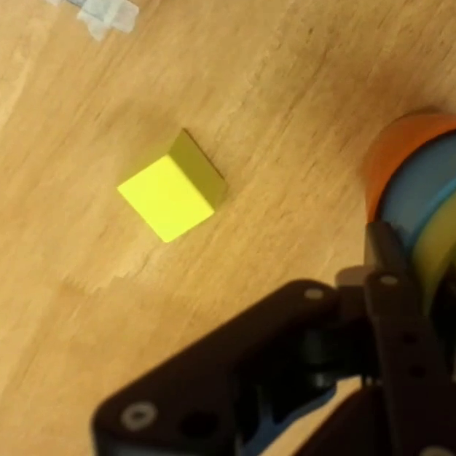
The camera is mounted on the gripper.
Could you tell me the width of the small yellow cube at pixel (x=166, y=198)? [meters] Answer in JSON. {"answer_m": 0.041}
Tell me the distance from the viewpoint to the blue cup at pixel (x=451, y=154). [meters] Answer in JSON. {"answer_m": 0.169}
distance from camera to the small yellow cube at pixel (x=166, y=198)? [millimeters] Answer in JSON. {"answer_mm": 232}
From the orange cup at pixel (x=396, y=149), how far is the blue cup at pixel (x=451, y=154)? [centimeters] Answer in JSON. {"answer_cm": 3.6}
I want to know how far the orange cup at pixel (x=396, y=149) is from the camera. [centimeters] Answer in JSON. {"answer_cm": 20.2}
